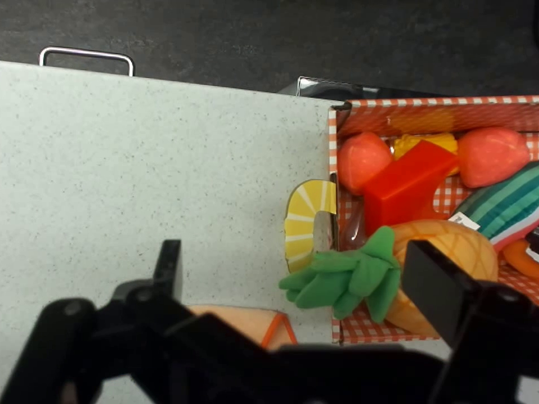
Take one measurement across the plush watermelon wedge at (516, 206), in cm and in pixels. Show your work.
Real size ~ 4.5 cm
Edge pixels: (502, 181), (530, 230)
Size in pixels = sqrt((530 - 502)**2 + (230 - 181)**2) = 56 px
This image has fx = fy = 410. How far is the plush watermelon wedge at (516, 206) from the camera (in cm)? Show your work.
Depth = focal length * real size / size in pixels = 410 * 4.5 / 56 = 32.9 cm
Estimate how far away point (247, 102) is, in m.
0.38
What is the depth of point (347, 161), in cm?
33.6
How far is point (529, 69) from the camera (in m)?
1.26
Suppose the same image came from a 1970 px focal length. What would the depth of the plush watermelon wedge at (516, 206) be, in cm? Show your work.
Depth = focal length * real size / size in pixels = 1970 * 4.5 / 56 = 158.3 cm
